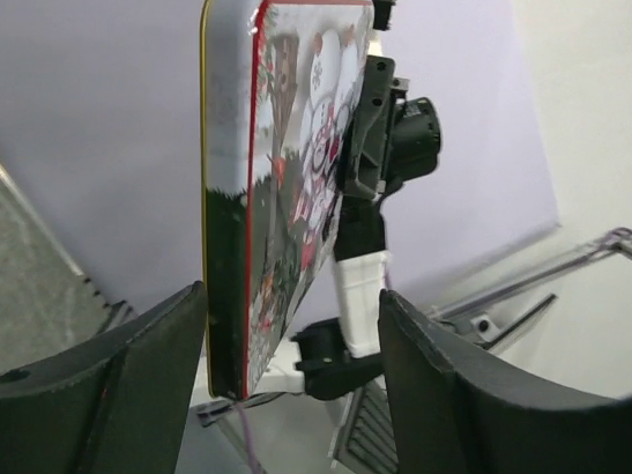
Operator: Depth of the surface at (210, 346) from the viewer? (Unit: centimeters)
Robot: 18.6 centimeters
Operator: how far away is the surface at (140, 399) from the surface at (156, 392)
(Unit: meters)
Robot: 0.010 meters
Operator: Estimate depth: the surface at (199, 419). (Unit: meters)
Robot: 0.954 meters
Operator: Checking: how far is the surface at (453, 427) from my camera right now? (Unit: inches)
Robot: 2.9 inches
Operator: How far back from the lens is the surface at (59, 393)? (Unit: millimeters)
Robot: 63 millimeters
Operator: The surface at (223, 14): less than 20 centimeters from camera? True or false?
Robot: true
